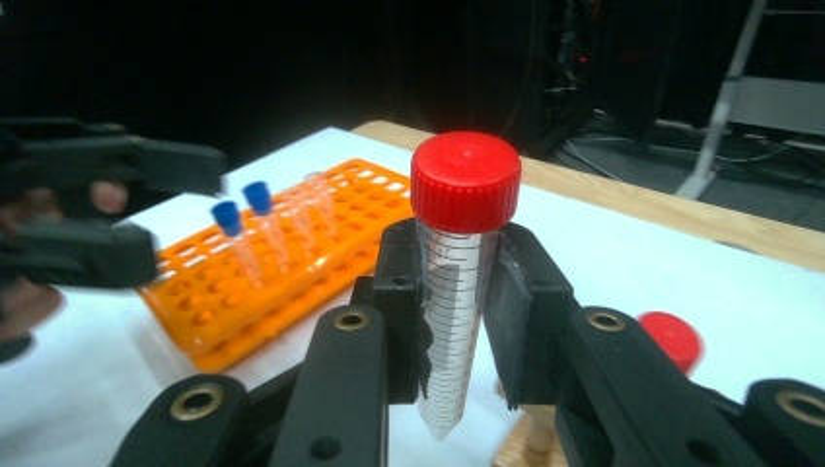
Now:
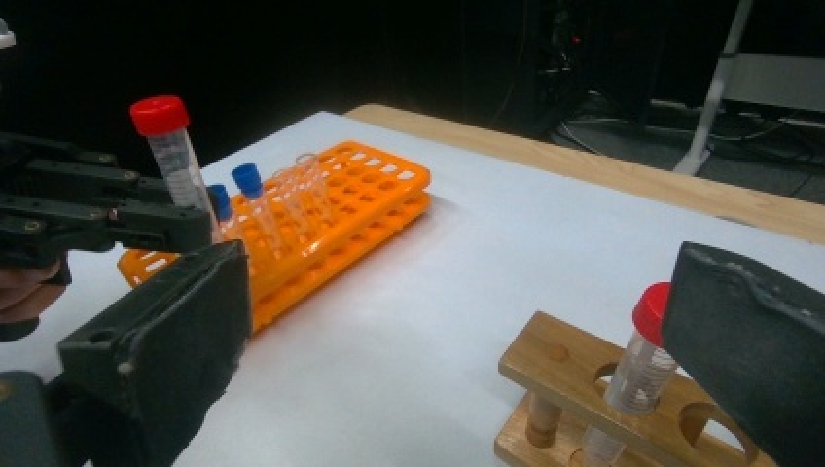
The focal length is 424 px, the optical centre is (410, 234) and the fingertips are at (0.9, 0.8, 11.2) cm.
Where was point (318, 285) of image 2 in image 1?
[322, 299]
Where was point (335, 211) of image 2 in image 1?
[342, 227]
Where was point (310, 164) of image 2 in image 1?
[317, 181]
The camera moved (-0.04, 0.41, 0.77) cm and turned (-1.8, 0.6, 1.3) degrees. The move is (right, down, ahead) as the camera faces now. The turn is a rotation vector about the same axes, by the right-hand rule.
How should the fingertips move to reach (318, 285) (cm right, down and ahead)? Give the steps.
Same point in image 1: (322, 299)
Lens distortion: small
Without the rotation = (322, 299) rotated by (1.8, -0.6, -1.3) degrees = (319, 288)
Parallax in y = 288 - 285 = 3 px, too small to triangulate
Estimated depth: about 32.9 cm
Right of the camera = (x - centre x) * depth / focal length = (318 - 410) * 32.9 / 424 = -7.1 cm
Down from the camera = (y - centre y) * depth / focal length = (285 - 234) * 32.9 / 424 = 4.0 cm
Offset = (right, down, depth) - fingertips = (-7.1, 4.0, 32.9) - (0.9, 0.8, 11.2) = (-8.0, 3.2, 21.7) cm
Between the fingers? no
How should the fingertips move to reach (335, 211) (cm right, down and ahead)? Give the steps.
Same point in image 1: (342, 227)
Lens distortion: small
Without the rotation = (342, 227) rotated by (1.8, -0.6, -1.3) degrees = (337, 215)
Parallax in y = 215 - 211 = 4 px, too small to triangulate
Estimated depth: about 34.7 cm
Right of the camera = (x - centre x) * depth / focal length = (335 - 410) * 34.7 / 424 = -6.1 cm
Down from the camera = (y - centre y) * depth / focal length = (211 - 234) * 34.7 / 424 = -1.9 cm
Offset = (right, down, depth) - fingertips = (-6.1, -1.9, 34.7) - (0.9, 0.8, 11.2) = (-7.0, -2.7, 23.5) cm
Between the fingers? no
